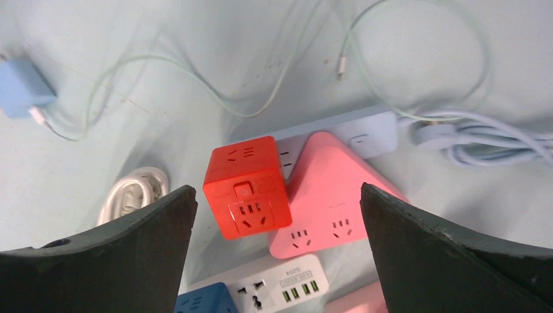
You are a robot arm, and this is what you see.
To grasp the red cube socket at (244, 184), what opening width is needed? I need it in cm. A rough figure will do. 6 cm.
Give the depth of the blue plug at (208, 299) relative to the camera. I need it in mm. 261 mm.
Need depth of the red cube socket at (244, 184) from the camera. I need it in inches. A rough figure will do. 8 in.
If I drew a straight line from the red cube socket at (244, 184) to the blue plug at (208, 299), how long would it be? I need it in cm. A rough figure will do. 13 cm.
